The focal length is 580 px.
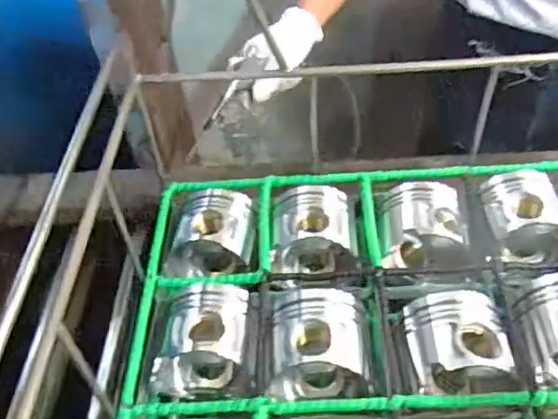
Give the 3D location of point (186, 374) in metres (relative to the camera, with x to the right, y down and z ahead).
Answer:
(-0.102, 0.182, 0.638)

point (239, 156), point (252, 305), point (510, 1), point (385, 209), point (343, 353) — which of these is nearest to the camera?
point (343, 353)

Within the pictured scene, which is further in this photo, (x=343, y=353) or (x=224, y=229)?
(x=224, y=229)

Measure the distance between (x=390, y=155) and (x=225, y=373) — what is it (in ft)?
2.06

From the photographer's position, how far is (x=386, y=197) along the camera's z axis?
721mm

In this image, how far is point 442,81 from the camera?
1.03m

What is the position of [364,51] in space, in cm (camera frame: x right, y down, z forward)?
(17.8, -33.0, 120.0)

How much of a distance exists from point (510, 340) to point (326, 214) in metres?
0.24

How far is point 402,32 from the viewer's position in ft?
3.88

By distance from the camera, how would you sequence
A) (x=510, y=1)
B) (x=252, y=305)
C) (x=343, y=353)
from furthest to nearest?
(x=510, y=1) → (x=252, y=305) → (x=343, y=353)

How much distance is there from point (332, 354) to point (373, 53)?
79.9 centimetres

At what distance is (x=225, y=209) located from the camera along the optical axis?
2.390 ft

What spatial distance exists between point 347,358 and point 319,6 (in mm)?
509

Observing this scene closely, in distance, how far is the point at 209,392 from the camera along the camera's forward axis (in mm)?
643

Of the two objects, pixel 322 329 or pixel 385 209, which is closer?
pixel 322 329

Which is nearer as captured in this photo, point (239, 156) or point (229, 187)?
point (229, 187)

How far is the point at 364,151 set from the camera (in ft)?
3.75

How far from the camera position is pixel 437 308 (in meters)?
0.61

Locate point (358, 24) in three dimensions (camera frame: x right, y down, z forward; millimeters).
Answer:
(164, -379, 1180)

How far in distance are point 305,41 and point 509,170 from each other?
13.01 inches

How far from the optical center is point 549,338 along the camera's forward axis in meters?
0.58

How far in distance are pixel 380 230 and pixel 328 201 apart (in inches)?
2.92

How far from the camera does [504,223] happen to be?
67.7cm
